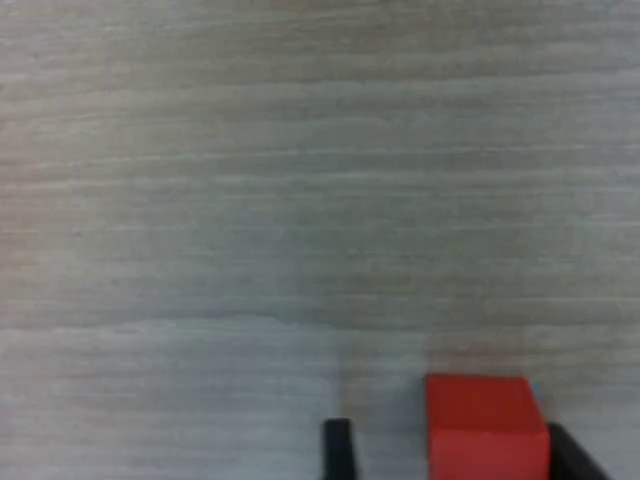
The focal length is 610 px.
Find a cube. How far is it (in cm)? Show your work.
Pixel: (487, 434)
Endpoints: (428, 427), (545, 427)
Size in the image = 545 - 428 = 117 px
Real size ≈ 2.5 cm
Distance = focal length × real size / size in the image = 610 × 2.5 / 117 = 13.0 cm
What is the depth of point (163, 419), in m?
0.18
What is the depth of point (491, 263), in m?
0.15
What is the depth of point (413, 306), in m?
0.15
